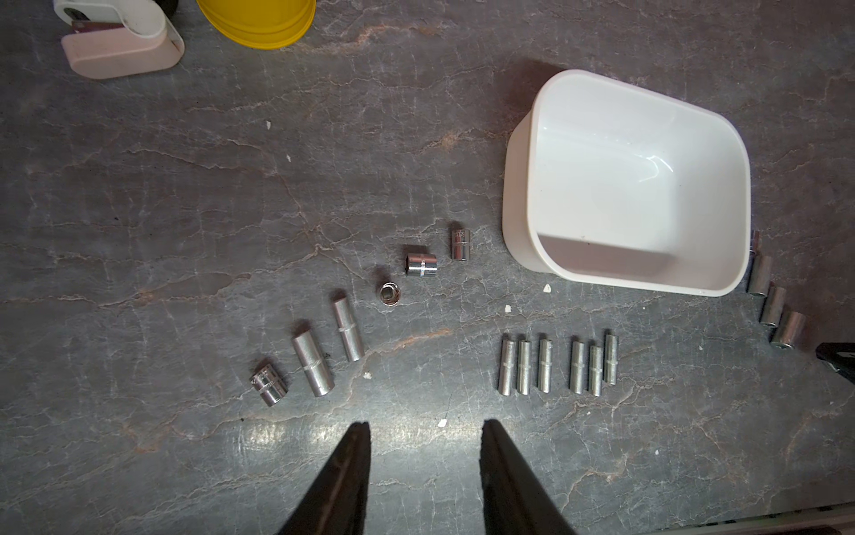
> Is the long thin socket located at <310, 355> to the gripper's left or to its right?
left
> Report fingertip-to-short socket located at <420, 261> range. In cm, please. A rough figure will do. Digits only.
17
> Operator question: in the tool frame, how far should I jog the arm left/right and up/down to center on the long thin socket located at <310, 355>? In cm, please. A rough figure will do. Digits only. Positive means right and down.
-9, 7
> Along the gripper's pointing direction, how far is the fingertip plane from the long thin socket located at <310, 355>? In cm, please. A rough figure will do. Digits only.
12
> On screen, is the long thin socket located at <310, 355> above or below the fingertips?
above
